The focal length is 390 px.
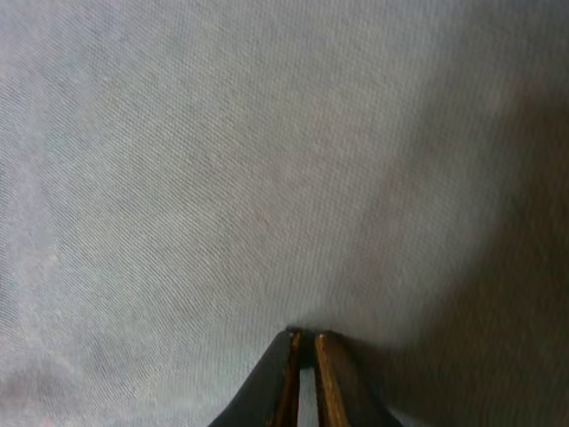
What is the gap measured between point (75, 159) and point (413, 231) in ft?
0.33

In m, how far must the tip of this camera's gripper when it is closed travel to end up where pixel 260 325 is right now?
0.01

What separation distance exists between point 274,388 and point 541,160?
0.211ft

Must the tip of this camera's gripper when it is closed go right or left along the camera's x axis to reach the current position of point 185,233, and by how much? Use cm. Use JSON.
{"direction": "left", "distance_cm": 3.2}

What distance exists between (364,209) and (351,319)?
0.03 metres

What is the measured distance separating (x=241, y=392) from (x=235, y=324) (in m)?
0.04

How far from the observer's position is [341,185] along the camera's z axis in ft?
0.28

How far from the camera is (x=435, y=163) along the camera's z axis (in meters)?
0.08

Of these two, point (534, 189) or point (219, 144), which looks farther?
point (219, 144)

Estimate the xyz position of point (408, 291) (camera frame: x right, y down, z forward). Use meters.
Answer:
(0.027, 0.017, 0.081)

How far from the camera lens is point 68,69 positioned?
114 mm

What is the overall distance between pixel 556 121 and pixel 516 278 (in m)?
0.03

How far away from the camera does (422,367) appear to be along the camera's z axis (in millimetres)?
82

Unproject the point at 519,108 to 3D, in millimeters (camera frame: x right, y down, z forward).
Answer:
(45, -20, 71)

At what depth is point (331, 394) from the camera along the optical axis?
0.07m

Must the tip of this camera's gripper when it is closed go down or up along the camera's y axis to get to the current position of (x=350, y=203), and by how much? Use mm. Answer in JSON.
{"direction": "up", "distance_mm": 37}

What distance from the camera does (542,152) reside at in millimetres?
70

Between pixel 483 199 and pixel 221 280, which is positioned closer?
pixel 483 199

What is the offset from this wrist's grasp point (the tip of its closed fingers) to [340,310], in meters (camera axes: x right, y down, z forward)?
(0.008, -0.012, -0.008)

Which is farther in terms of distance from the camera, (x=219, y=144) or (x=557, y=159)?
(x=219, y=144)

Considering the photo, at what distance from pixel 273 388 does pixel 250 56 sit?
0.235 ft

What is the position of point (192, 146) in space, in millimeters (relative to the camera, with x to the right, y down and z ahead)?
(-24, -17, 101)

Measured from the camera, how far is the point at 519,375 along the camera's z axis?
0.07m

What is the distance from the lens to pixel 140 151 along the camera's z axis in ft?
0.35

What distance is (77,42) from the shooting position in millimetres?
111
